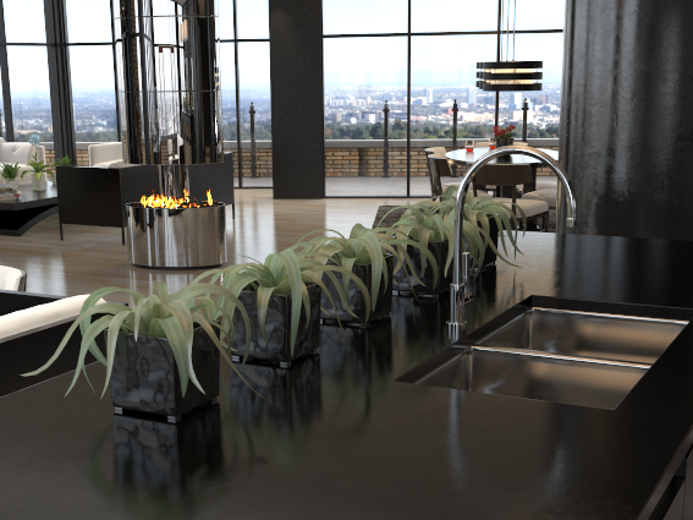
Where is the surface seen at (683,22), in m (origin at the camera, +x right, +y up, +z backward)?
(1.39, 0.97, -4.61)

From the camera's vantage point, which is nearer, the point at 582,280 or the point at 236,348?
the point at 236,348

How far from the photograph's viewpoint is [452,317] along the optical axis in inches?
97.2

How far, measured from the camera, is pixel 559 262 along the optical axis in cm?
333

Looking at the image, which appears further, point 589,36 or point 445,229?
point 589,36

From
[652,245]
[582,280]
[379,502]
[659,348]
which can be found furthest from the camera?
[652,245]

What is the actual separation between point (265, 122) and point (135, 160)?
20.7 ft

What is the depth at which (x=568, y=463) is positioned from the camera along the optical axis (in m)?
1.64

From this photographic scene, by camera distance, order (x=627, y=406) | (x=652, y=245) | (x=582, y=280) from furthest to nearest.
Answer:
(x=652, y=245)
(x=582, y=280)
(x=627, y=406)

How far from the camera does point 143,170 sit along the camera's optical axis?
423 inches

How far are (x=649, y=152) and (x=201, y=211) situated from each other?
16.6ft

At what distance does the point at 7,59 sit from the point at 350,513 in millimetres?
14131

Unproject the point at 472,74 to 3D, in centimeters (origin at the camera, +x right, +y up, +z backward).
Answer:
(156, 230, -1377)

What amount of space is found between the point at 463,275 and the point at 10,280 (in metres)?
3.61

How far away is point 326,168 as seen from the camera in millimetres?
14137

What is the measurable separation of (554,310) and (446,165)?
7598mm

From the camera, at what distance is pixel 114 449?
1702 millimetres

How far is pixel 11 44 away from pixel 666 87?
11600mm

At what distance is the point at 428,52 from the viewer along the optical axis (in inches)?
542

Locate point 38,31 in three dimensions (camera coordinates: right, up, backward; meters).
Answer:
(-4.25, 3.14, -14.99)

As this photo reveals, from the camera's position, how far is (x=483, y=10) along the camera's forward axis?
13.6 m

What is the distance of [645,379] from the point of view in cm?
207
